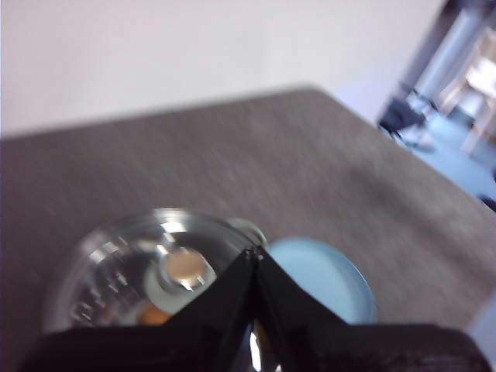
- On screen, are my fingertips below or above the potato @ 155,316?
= above
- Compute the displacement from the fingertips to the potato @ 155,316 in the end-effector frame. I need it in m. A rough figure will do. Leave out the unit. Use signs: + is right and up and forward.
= -0.11, -0.20, 0.20
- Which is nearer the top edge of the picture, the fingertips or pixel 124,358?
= the fingertips
